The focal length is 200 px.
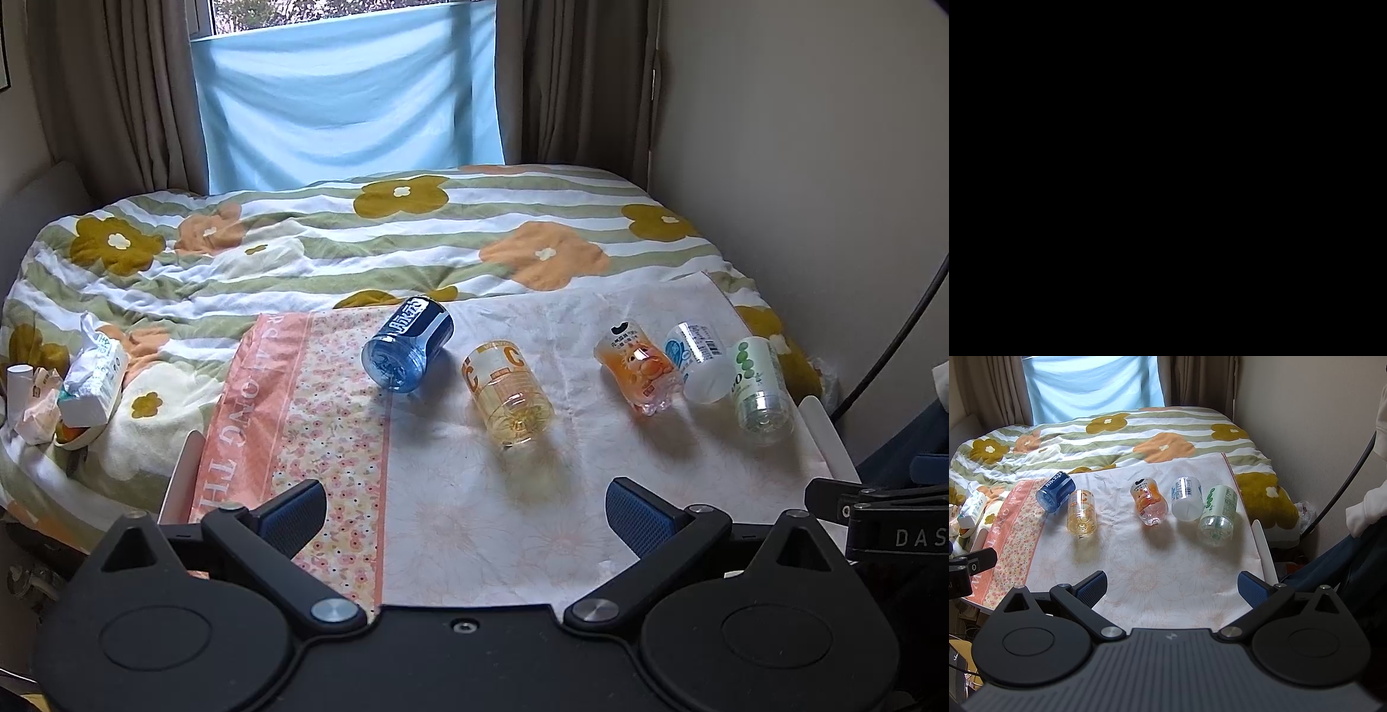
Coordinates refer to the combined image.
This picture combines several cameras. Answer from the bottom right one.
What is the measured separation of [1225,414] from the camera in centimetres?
135.1

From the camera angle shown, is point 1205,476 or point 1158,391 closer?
point 1205,476

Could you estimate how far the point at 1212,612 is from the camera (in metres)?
0.288

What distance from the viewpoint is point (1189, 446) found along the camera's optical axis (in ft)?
2.977

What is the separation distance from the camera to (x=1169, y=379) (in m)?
1.218

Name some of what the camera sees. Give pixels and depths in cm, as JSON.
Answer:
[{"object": "blue cup", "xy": [1056, 492], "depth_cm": 40.1}, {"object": "orange cup", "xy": [1149, 502], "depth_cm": 36.0}, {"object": "green-print cup", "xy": [1218, 515], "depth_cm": 33.2}, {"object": "white cup", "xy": [1186, 499], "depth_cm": 36.7}, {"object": "yellow cup", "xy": [1081, 513], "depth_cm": 35.5}]

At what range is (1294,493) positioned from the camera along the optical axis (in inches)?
34.14

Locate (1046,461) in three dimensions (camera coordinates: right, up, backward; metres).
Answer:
(-0.658, 0.332, -0.900)

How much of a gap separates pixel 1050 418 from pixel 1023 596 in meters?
1.871

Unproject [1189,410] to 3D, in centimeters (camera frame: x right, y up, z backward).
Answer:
(12.7, 76.6, -122.2)

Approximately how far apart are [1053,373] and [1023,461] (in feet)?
2.744

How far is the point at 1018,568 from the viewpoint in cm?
33.0

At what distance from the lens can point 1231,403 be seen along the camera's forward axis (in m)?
1.283

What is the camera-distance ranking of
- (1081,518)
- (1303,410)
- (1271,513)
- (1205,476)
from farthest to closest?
(1303,410) > (1271,513) > (1205,476) > (1081,518)

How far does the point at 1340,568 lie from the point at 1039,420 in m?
2.076

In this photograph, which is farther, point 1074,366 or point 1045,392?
point 1045,392

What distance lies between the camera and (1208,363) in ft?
3.598

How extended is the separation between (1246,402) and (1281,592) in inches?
55.89
